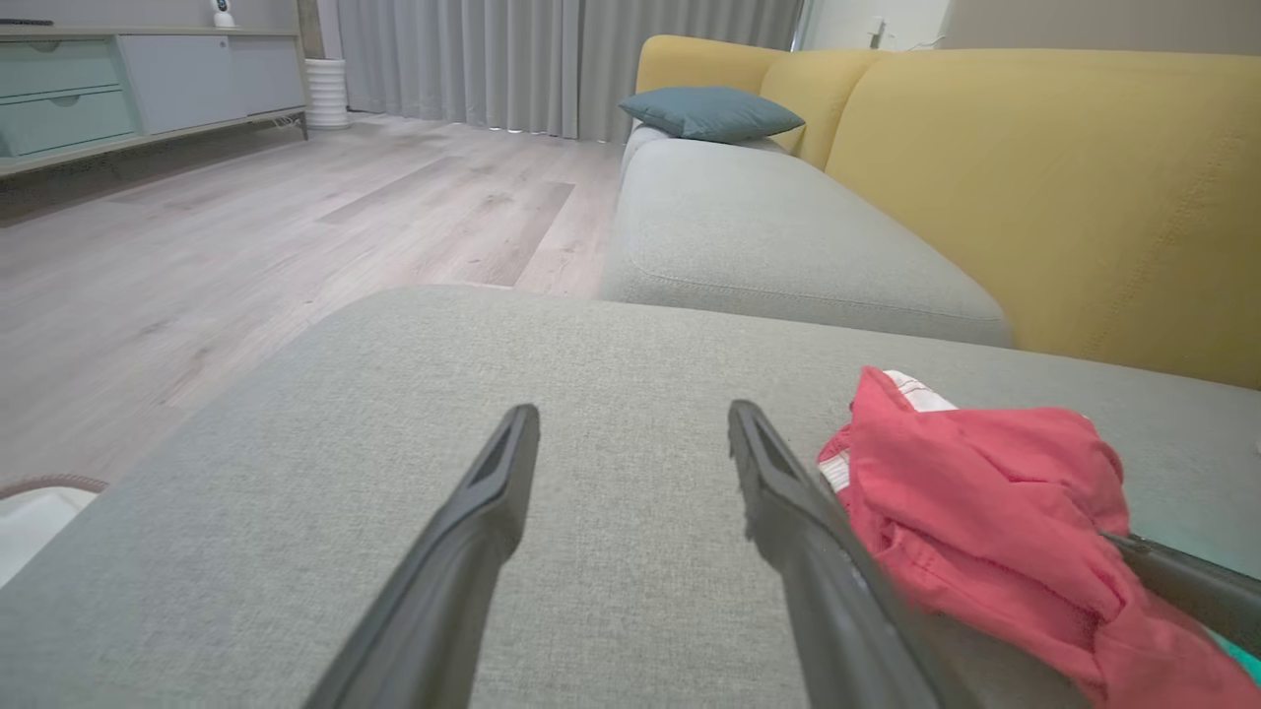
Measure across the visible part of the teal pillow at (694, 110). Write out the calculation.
Actual size ≈ 64.2 cm
Opposite edges: (622, 103), (803, 123)
Size in pixels = √((803 - 622)² + (123 - 103)²) = 182 px
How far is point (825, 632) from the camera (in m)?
0.063
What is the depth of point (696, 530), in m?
0.228
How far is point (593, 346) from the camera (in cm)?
36.5
